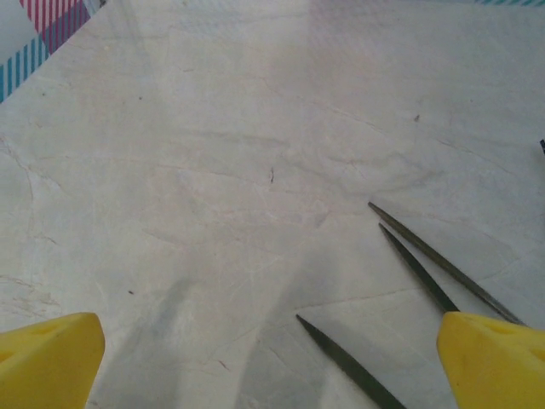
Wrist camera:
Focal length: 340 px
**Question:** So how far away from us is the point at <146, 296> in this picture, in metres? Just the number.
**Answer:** 0.164

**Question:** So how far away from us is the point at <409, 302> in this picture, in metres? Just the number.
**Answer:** 0.157

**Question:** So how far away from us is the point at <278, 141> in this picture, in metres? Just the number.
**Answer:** 0.225

